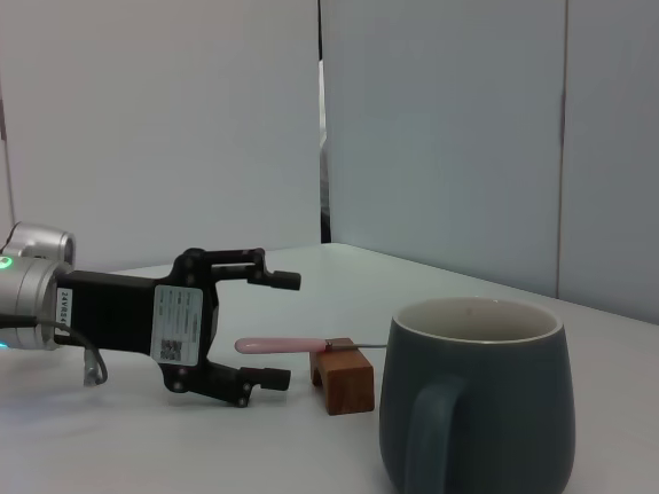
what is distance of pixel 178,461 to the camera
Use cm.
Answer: 38 centimetres.
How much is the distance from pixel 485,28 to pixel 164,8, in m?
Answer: 0.40 metres.
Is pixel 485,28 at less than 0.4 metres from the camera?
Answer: No.
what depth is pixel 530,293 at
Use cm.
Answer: 73 centimetres.
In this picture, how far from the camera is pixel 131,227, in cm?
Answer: 90 centimetres.
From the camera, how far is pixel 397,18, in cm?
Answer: 85 centimetres.
